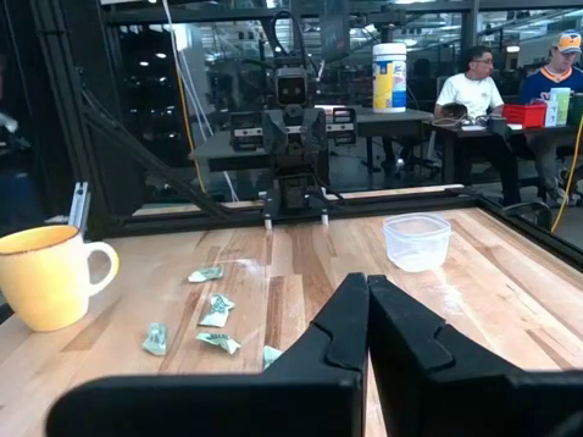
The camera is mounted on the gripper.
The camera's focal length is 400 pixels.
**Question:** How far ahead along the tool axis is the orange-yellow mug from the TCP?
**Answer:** 27.9 centimetres

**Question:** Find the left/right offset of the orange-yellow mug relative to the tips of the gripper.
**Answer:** 32.4 centimetres left

